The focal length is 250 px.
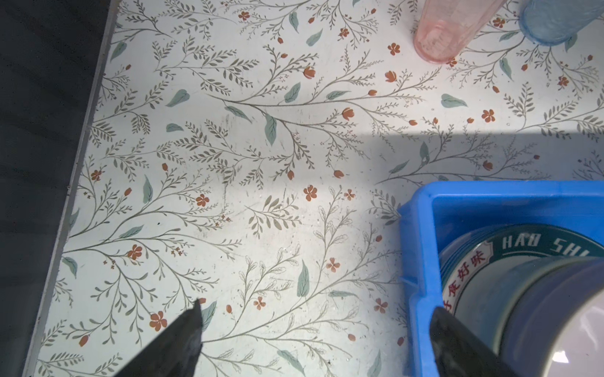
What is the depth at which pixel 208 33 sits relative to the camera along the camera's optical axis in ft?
1.14

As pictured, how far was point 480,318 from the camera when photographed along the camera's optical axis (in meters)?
0.18

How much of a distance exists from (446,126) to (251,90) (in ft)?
0.81

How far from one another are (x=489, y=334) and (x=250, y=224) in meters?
0.23

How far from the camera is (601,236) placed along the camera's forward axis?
0.25 meters

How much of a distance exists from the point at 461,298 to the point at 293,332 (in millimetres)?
164

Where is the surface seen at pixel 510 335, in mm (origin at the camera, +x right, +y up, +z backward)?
(126, -83, -147)

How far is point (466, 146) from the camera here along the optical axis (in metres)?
0.29

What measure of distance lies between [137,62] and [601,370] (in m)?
0.50

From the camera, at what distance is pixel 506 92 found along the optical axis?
0.30 metres

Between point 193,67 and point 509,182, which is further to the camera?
point 193,67

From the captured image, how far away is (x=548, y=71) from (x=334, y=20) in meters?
0.28

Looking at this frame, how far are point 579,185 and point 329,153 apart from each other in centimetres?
21.6

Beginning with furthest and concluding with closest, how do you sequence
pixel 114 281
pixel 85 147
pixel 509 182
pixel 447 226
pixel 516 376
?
pixel 85 147
pixel 114 281
pixel 447 226
pixel 509 182
pixel 516 376

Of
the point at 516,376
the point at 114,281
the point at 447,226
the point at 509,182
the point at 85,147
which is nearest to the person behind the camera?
the point at 516,376

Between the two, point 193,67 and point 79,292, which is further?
point 193,67

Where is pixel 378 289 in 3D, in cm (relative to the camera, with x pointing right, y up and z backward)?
(8.2, -10.0, -26.5)

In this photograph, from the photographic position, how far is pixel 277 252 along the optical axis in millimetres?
281

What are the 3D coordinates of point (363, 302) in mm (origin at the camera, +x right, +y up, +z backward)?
(66, -112, -263)

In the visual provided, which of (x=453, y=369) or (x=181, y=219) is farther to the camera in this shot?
(x=181, y=219)

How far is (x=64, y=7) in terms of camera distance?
0.35 metres

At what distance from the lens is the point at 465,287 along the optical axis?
8.66 inches

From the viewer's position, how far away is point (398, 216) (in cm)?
27.7
